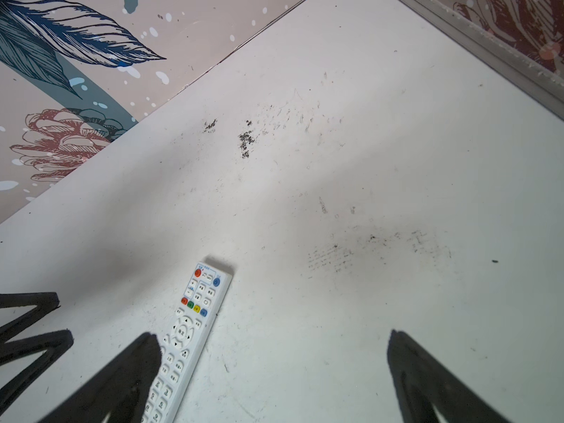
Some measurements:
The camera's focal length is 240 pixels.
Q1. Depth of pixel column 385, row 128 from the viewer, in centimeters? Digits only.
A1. 28.0

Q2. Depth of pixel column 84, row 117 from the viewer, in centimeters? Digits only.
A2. 49.8

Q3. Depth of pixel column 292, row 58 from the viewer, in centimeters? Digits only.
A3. 38.8

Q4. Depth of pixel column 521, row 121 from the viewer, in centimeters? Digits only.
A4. 23.0

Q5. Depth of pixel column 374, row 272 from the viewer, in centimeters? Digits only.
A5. 23.0

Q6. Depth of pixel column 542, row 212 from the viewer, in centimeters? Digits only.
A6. 20.1

